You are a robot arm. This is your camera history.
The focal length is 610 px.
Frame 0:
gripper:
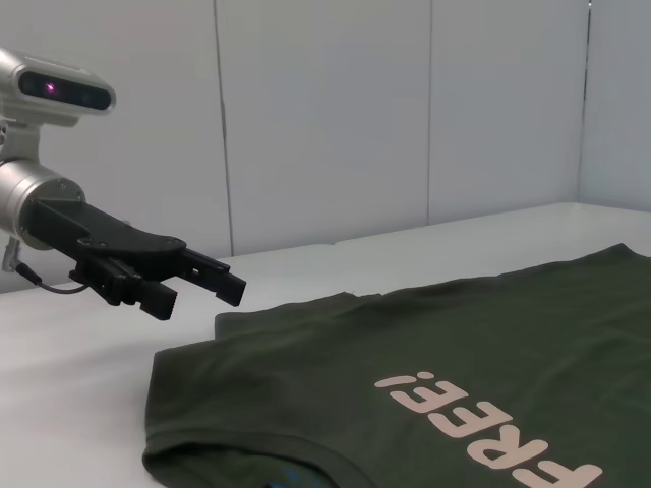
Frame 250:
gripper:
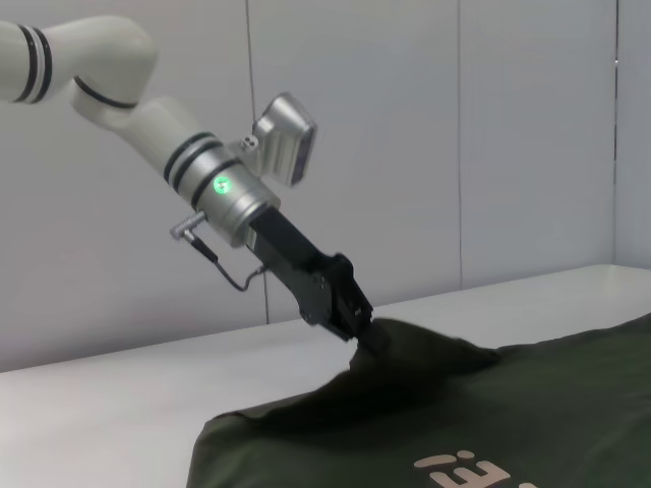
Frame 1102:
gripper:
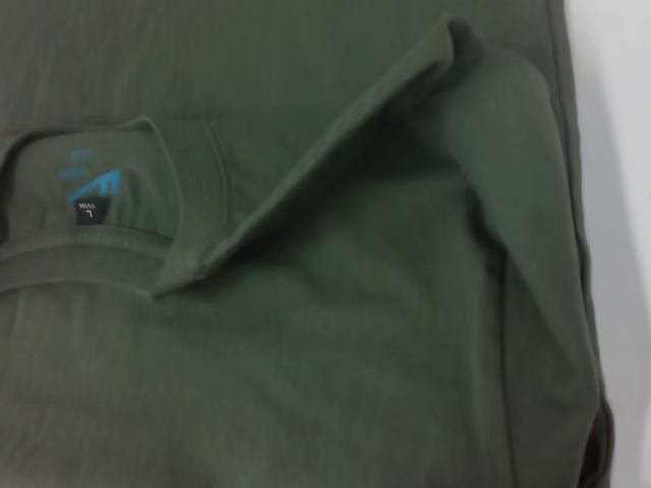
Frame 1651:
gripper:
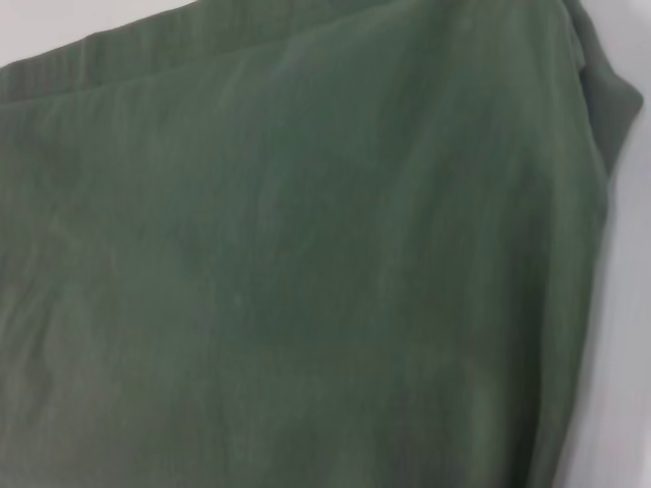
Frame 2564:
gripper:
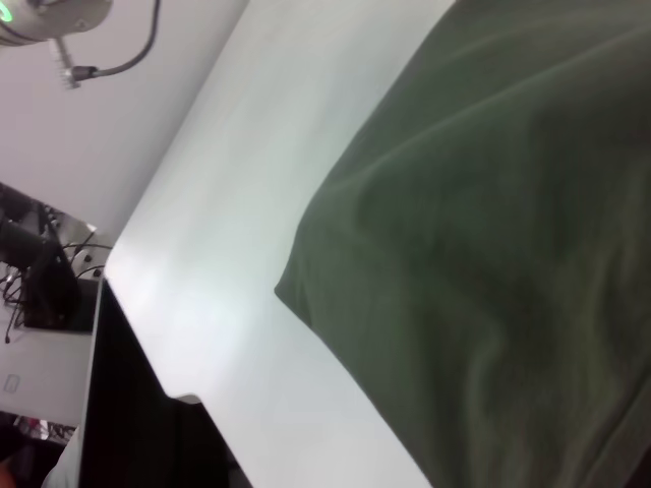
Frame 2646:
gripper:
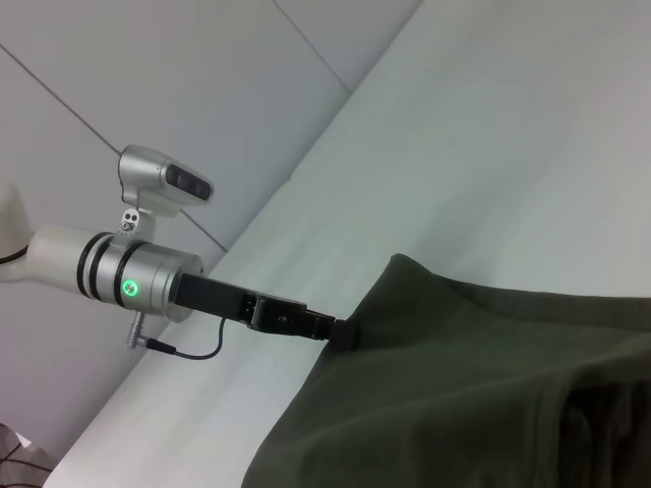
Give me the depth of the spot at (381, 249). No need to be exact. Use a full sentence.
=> The spot at (381, 249) has a depth from the camera of 24 in.
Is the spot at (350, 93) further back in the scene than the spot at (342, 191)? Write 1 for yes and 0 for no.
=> 1
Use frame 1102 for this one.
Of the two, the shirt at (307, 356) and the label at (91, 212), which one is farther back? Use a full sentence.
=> Depth comparison of the shirt at (307, 356) and the label at (91, 212): the farther is the label.
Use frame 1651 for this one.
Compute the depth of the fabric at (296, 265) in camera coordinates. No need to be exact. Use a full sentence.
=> The estimated depth of the fabric at (296, 265) from the camera is 10 in.
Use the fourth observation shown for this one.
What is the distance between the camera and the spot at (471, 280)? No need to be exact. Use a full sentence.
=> The distance from the camera to the spot at (471, 280) is 8 in.
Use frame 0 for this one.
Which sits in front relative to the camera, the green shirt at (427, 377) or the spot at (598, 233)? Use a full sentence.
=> Of the green shirt at (427, 377) and the spot at (598, 233), the one in front from the camera's view is the green shirt at (427, 377).
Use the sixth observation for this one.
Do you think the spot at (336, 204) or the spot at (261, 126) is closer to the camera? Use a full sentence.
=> Of the spot at (336, 204) and the spot at (261, 126), the lower depth value goes to the spot at (336, 204).
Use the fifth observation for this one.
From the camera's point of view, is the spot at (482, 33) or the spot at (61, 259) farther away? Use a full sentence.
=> Of the spot at (61, 259) and the spot at (482, 33), the more remote from the camera is the spot at (61, 259).
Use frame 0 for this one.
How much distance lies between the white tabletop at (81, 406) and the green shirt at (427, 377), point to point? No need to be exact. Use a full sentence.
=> The distance separating the white tabletop at (81, 406) and the green shirt at (427, 377) is roughly 10 in.
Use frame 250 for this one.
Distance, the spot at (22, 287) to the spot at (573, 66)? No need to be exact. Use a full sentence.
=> Taking depth into account, the spot at (22, 287) and the spot at (573, 66) are 40 in apart.
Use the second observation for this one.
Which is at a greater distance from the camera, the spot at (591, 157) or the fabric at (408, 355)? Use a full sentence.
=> Seen from the camera, of the spot at (591, 157) and the fabric at (408, 355) the further one is the spot at (591, 157).
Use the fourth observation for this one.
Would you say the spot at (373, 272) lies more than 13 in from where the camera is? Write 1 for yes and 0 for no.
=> 0
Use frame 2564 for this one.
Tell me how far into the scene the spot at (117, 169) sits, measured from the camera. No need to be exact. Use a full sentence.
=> In camera coordinates, the spot at (117, 169) has a depth of 33 in.
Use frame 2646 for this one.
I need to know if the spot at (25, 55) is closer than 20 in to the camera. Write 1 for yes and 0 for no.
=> 0
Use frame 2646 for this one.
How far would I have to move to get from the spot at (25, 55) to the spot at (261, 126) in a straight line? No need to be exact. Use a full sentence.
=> The Euclidean distance from the spot at (25, 55) to the spot at (261, 126) measures 14 in.
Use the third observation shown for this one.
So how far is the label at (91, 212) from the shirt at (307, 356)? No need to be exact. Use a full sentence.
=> A straight line from the label at (91, 212) to the shirt at (307, 356) would be 6 in long.
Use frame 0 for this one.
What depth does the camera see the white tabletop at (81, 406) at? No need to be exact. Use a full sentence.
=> The photo places the white tabletop at (81, 406) at a depth of 18 in.
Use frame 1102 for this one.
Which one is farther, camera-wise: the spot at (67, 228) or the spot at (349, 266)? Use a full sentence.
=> In terms of distance to the camera, between the spot at (67, 228) and the spot at (349, 266) the larger belongs to the spot at (67, 228).
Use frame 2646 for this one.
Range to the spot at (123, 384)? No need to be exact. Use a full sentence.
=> The photo places the spot at (123, 384) at a depth of 35 in.
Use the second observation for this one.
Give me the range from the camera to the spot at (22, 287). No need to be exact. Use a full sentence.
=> The distance between the lens and the spot at (22, 287) is 31 in.
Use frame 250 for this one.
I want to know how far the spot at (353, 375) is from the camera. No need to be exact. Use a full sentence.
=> Seen from the camera, the spot at (353, 375) lies at a depth of 23 in.
